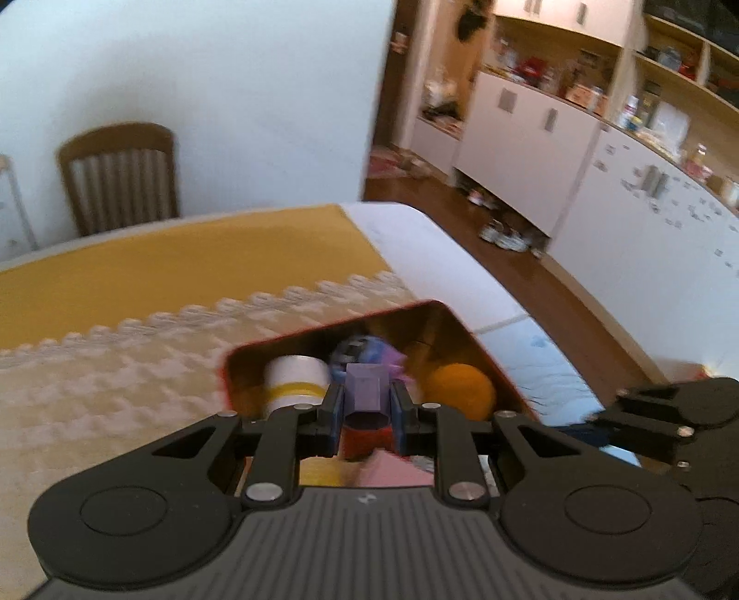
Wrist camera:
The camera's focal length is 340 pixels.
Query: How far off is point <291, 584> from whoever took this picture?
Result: Approximately 3.7 centimeters.
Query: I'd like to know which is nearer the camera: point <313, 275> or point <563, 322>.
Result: Point <313, 275>.
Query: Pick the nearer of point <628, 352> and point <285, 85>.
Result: Point <285, 85>.
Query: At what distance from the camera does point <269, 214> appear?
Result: Approximately 44.4 centimeters.
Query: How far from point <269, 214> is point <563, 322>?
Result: Approximately 160.1 centimeters.
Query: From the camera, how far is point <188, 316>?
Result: Approximately 29.9 centimeters.
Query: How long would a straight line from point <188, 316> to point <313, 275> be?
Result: Approximately 14.0 centimeters.
